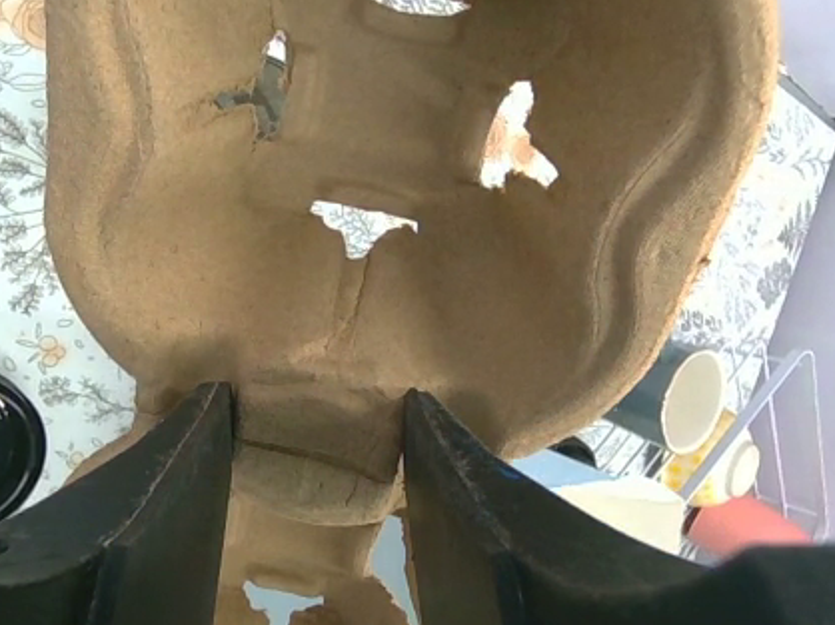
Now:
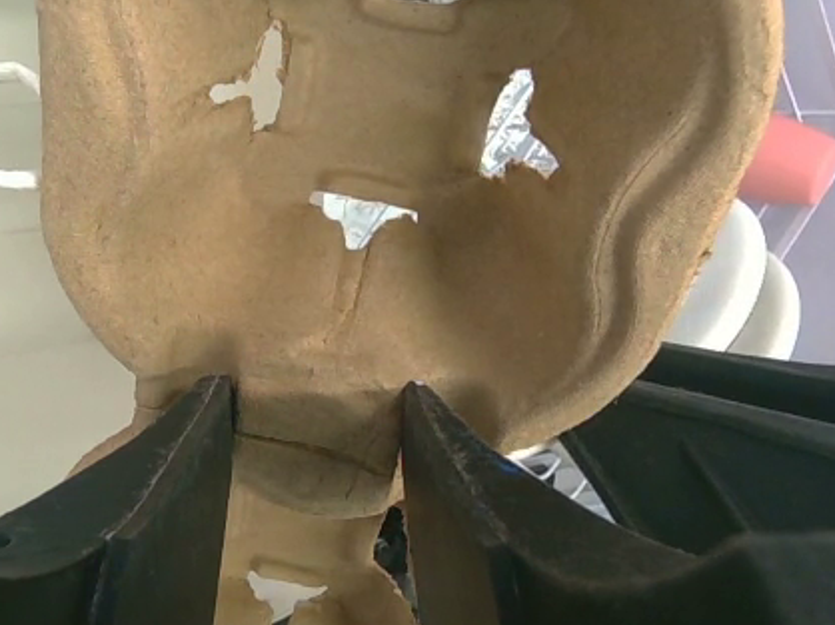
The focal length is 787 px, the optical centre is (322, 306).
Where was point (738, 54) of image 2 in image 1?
moved
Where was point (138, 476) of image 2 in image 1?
on the gripper
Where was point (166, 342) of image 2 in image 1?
moved
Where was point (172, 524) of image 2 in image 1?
on the gripper
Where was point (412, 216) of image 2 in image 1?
moved
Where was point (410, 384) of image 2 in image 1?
moved
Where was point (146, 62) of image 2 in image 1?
moved
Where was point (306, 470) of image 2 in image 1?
moved
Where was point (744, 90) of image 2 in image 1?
moved
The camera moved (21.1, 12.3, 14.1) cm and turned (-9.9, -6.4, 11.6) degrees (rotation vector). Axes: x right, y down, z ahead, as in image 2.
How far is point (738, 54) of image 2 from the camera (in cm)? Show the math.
Match in image 1: it moved, so can't triangulate
Depth by eye ≈ 10.6 cm
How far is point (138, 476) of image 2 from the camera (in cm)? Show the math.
Match in image 1: it moves with the camera, so can't triangulate
Depth by eye ≈ 9.5 cm
